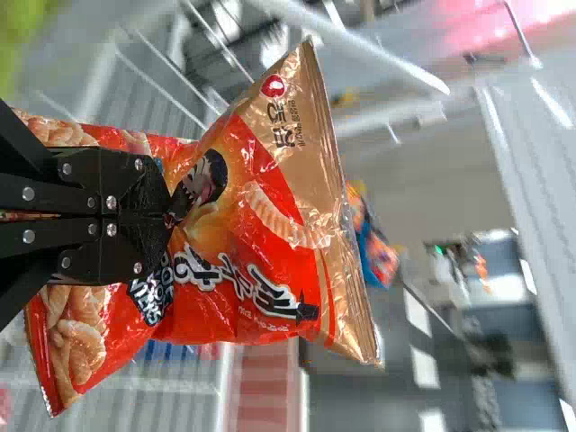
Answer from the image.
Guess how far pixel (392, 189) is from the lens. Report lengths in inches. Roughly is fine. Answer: About 66 inches.
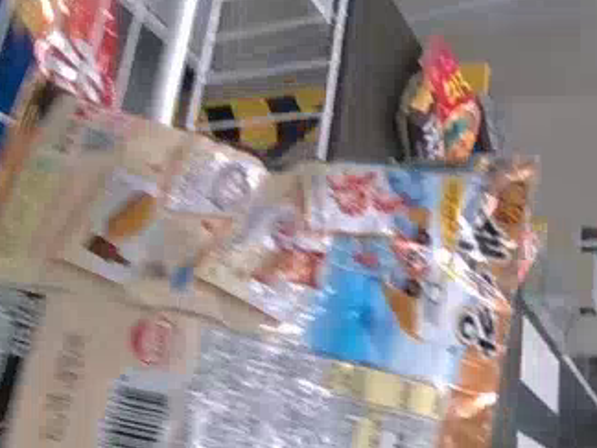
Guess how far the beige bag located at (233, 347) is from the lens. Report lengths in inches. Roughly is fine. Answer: About 9 inches.
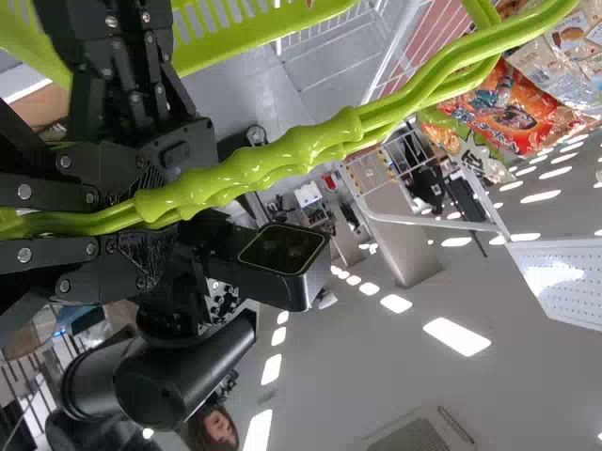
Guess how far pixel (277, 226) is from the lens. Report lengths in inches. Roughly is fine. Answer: About 10 inches.
